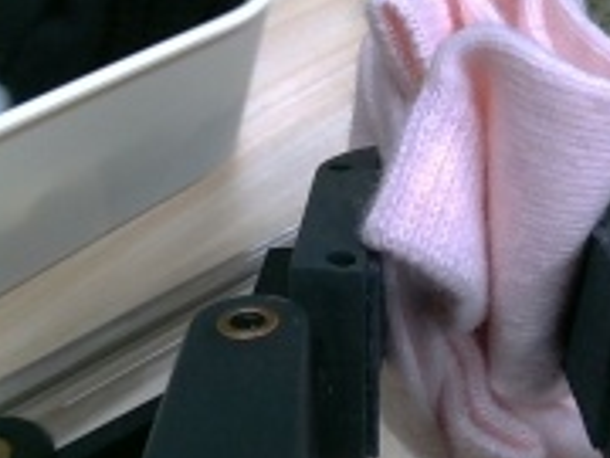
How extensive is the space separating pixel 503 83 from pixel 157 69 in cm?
9.4

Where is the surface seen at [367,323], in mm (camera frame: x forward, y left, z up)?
(83, -7, -11)

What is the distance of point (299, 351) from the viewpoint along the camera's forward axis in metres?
0.071

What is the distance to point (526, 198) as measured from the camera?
85mm

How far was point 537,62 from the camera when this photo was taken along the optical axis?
3.01 inches

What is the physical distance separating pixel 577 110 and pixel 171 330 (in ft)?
0.491

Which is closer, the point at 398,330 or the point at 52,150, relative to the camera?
the point at 398,330

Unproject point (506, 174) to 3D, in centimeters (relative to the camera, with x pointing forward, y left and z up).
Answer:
(8.4, -2.4, 0.6)

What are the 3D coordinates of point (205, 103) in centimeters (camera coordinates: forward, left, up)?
(18.4, 2.4, 3.1)

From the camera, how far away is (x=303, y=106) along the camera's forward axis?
0.803 ft

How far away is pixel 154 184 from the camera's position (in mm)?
206

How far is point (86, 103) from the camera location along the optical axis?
15.1 cm

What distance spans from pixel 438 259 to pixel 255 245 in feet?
0.454

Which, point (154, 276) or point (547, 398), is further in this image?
point (154, 276)

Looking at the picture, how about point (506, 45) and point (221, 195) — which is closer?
point (506, 45)

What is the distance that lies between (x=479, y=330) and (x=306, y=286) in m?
0.028

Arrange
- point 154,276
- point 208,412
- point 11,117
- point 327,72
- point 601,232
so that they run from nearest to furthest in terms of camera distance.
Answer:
point 208,412, point 601,232, point 11,117, point 154,276, point 327,72

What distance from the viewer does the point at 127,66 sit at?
0.492 ft

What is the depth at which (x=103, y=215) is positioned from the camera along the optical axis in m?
0.203

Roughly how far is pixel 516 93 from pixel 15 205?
124 mm

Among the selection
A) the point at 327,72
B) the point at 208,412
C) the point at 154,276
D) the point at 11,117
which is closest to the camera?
the point at 208,412

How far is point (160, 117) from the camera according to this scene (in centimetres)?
17.6

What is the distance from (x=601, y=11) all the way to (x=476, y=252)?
18.0 cm
